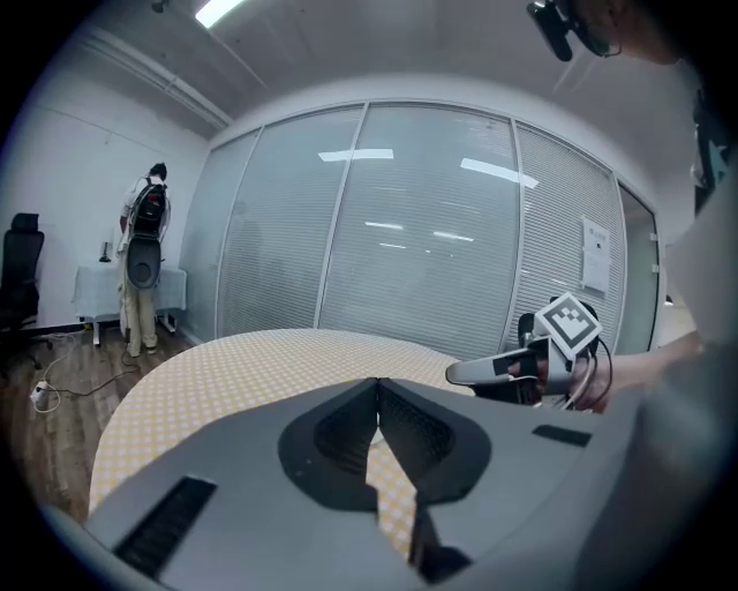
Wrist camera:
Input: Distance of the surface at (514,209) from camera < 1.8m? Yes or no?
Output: Yes.
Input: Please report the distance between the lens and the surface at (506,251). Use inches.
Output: Roughly 30.4in from the viewpoint.
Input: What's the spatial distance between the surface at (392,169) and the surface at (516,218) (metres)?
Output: It's about 0.757m.
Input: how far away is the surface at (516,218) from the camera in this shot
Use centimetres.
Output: Close to 74.9cm.
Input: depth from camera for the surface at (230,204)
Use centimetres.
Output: Its depth is about 118.8cm.
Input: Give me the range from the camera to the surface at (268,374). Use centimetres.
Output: About 34.8cm from the camera.
